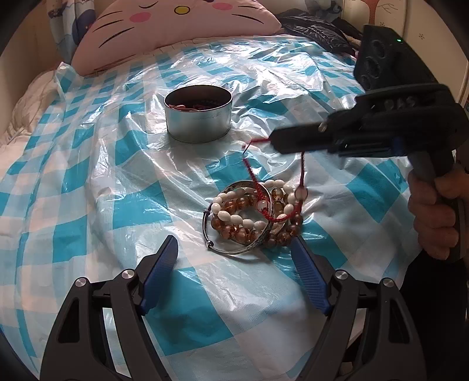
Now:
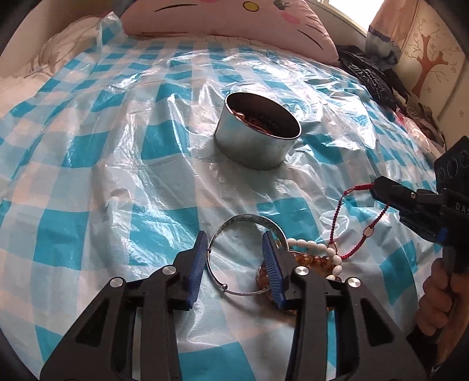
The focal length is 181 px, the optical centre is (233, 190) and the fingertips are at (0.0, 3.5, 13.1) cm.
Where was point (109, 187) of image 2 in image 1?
[96, 190]
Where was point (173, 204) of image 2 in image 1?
[142, 185]
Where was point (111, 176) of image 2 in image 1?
[96, 183]
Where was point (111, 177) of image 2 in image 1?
[96, 183]
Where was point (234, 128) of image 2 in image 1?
[176, 118]
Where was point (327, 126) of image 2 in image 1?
[268, 87]
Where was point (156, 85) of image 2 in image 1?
[116, 109]
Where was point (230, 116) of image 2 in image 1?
[170, 110]
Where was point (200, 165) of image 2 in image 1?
[158, 153]
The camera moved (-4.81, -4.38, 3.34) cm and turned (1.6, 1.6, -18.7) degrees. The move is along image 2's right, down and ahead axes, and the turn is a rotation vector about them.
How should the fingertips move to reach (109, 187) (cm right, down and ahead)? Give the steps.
Match in image 1: (96, 190)
Lens distortion: too large to triangulate
Depth by eye ≈ 12.7 cm
Right of the camera ≈ -10.4 cm
Down from the camera ≈ -0.3 cm
Offset = (right, down, depth) − fingertips = (-10.4, -0.3, 12.7) − (0.0, 3.5, 13.1) = (-10.4, -3.8, -0.4) cm
Between the fingers? no
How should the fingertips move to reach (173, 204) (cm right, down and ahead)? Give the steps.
Match in image 1: (142, 185)
Lens distortion: too large to triangulate
Depth by eye ≈ 14.6 cm
Right of the camera ≈ -5.0 cm
Down from the camera ≈ 1.1 cm
Offset = (right, down, depth) − fingertips = (-5.0, 1.1, 14.6) − (0.0, 3.5, 13.1) = (-5.0, -2.4, 1.5) cm
Between the fingers? no
